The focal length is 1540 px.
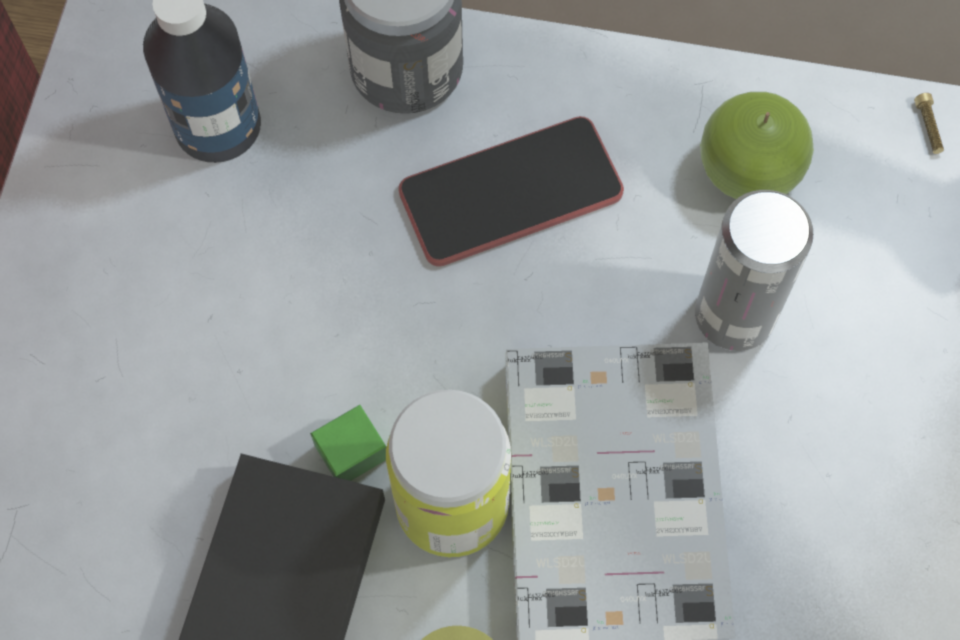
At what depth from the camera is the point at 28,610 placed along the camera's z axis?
3.089ft

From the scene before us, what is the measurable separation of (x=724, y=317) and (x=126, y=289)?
1.287ft

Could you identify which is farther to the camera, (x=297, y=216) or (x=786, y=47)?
(x=786, y=47)

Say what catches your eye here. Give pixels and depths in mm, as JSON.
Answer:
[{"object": "phone", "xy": [510, 190], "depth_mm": 1039}, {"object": "can", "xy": [753, 269], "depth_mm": 883}]

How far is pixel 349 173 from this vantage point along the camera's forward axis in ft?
3.457

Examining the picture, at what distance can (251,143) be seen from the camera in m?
1.059

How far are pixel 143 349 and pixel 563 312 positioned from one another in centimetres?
27.6

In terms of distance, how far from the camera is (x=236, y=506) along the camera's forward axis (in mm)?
938

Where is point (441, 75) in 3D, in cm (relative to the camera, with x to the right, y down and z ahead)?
(-2.6, -16.4, 103.6)

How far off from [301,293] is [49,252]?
173 millimetres

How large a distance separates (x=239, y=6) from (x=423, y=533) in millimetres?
426

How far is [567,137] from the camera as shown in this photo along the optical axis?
1.054 meters

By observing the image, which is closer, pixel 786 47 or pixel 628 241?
pixel 628 241

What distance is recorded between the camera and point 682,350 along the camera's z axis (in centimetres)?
97.1

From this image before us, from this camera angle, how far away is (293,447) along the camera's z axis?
980 mm

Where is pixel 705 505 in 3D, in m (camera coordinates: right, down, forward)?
(0.137, 0.112, 0.933)

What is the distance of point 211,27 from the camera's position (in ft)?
3.120

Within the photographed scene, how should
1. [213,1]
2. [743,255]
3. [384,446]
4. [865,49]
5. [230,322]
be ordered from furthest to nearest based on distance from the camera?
[865,49]
[213,1]
[230,322]
[384,446]
[743,255]
